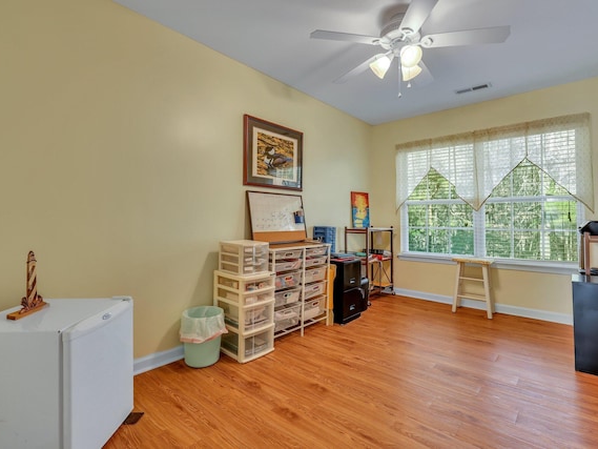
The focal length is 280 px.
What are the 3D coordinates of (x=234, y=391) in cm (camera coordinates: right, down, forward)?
(-42, 109, 185)

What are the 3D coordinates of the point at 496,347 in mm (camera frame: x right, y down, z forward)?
(1756, 1093, 2539)

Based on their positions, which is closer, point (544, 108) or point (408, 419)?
point (408, 419)

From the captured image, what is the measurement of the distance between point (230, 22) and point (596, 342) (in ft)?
11.7

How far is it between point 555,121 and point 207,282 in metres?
4.01

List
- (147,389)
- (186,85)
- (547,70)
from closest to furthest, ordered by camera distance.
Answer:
(147,389) < (186,85) < (547,70)

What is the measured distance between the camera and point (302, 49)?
2.45 m

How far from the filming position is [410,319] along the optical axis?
3245mm

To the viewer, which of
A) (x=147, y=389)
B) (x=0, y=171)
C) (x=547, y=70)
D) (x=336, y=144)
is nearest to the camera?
(x=0, y=171)

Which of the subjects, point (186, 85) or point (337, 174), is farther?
point (337, 174)

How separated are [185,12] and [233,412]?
2.66 meters

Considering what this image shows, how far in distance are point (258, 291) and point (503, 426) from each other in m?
1.72

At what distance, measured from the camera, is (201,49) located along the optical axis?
240cm

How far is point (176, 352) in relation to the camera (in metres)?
2.25

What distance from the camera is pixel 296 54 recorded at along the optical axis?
8.27ft

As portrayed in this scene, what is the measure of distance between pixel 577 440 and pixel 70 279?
295 centimetres

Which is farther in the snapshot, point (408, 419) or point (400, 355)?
point (400, 355)

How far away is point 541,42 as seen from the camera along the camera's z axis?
7.64ft

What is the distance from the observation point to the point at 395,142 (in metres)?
4.33

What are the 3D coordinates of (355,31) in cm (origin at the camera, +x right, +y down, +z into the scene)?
(43, -148, 218)

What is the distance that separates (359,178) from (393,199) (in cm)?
61

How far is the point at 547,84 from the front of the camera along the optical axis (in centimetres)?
309

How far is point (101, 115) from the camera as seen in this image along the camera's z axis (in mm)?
1889
